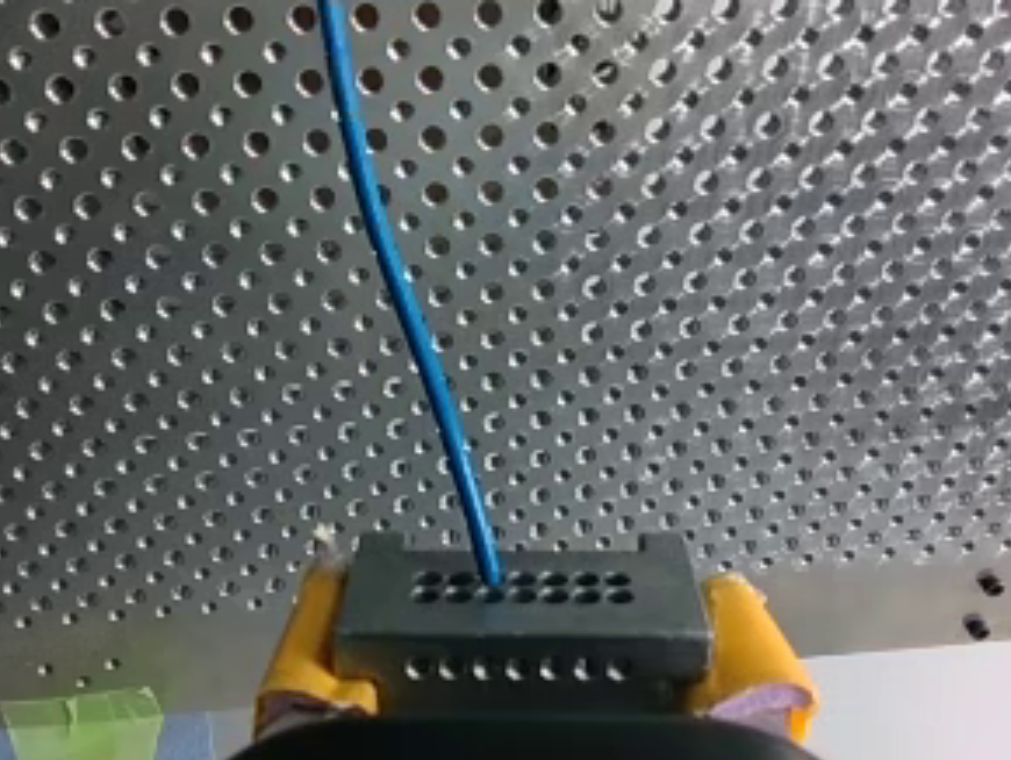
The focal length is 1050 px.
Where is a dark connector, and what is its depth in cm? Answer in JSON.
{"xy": [517, 611], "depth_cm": 11.7}
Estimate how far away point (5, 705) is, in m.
0.496
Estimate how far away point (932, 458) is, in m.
0.478
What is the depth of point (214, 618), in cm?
48.0
